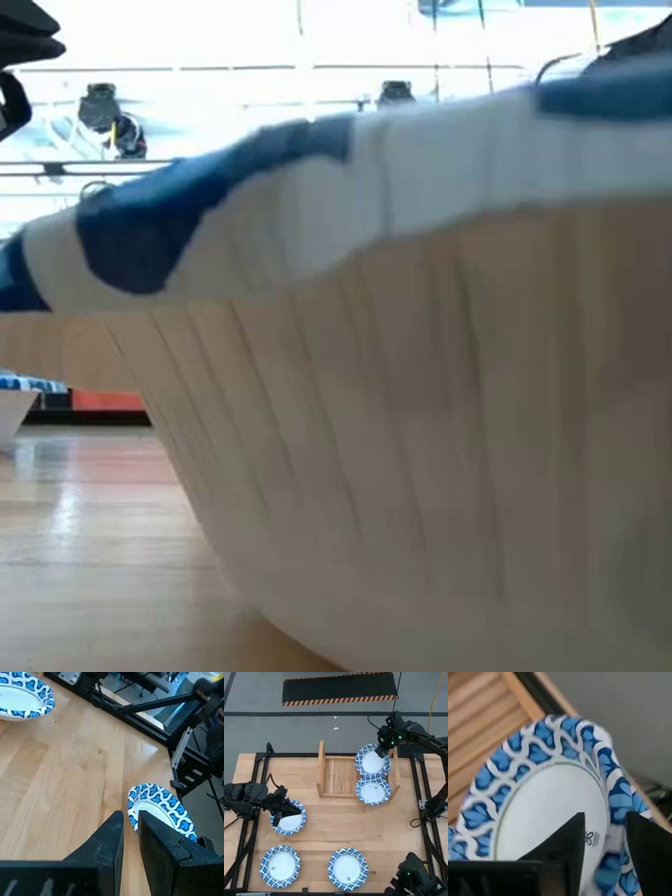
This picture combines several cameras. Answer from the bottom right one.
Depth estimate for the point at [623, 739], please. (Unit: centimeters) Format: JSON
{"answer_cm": 30.5}
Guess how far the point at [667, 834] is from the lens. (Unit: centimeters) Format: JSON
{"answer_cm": 7.1}
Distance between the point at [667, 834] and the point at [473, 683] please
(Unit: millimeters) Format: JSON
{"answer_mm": 322}
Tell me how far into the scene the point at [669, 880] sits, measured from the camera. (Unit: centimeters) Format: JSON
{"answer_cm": 5.8}
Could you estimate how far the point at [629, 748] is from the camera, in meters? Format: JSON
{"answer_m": 0.301}
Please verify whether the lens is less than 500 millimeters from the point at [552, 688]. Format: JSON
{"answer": true}
